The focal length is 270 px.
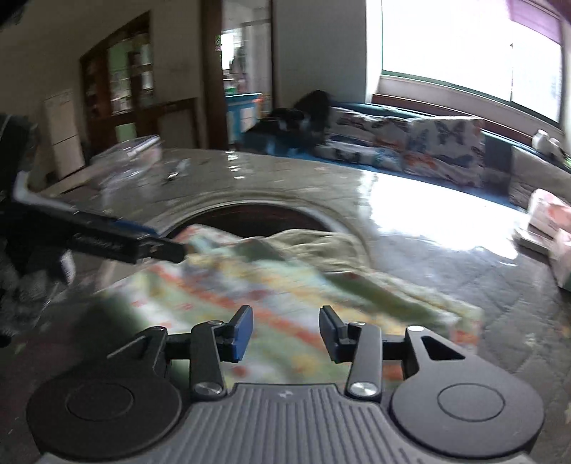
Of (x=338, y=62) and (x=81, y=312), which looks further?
(x=338, y=62)

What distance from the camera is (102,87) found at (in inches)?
116.81

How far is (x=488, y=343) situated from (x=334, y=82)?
83.35 inches

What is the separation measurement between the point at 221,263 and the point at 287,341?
112 millimetres

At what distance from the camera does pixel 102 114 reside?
3.214 meters

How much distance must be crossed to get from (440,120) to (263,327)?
184.9 centimetres

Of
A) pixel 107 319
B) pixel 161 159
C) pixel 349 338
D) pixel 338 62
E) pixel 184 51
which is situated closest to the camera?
pixel 349 338

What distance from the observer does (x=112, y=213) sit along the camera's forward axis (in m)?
0.381

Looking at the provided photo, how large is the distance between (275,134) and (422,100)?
5.233 feet

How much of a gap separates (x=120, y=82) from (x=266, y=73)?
2.582m

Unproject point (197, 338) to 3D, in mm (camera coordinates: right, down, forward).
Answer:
(-31, 32, 84)

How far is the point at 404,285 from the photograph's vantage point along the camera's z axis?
0.231m

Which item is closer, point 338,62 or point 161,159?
point 161,159

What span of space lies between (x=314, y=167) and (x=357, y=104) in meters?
1.572

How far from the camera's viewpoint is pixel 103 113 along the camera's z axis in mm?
3208

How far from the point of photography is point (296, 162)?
1.830 ft

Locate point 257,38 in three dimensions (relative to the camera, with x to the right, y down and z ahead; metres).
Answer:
(-0.473, -3.381, 3.288)

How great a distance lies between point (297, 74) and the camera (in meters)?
1.838

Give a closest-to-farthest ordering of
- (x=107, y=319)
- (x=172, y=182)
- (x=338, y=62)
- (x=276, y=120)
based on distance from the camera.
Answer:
(x=107, y=319), (x=172, y=182), (x=276, y=120), (x=338, y=62)

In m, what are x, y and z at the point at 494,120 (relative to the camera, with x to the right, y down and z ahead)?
(1.947, -1.191, 1.680)

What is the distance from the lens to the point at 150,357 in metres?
0.064

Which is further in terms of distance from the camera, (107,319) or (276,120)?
(276,120)

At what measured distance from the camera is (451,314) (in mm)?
184
